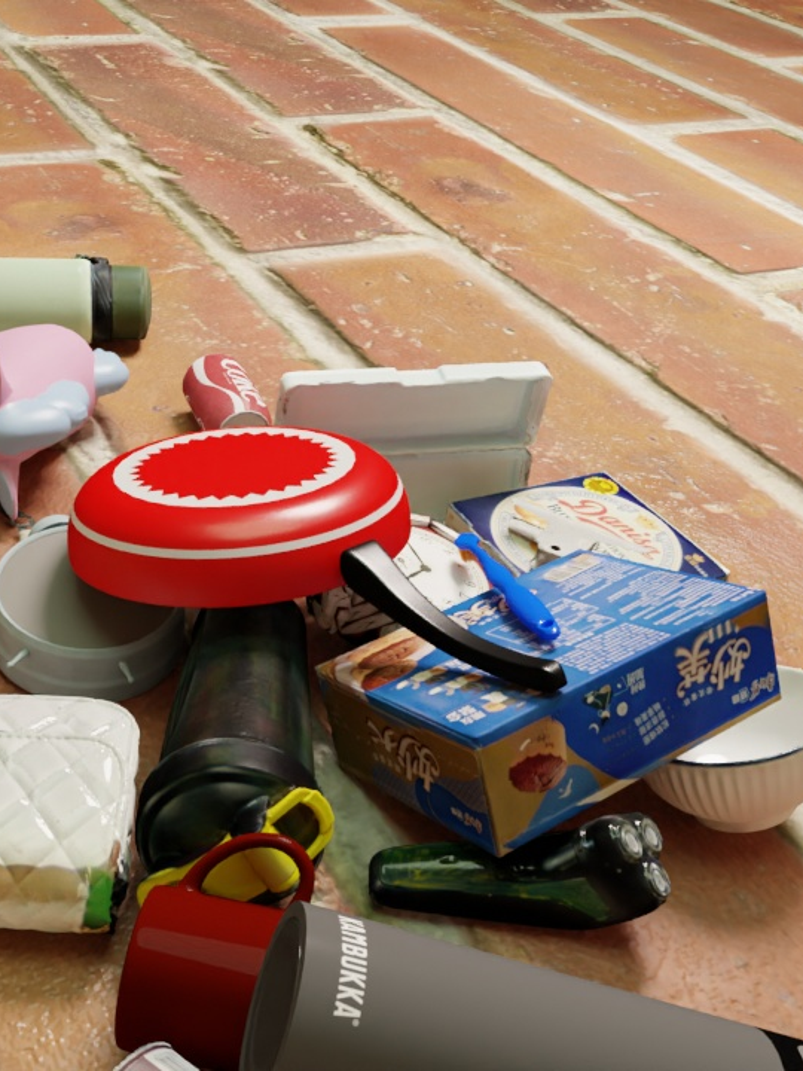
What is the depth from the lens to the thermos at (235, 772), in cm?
73.8
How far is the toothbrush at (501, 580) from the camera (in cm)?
80.0
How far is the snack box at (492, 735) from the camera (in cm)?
76.0
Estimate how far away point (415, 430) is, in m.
0.948
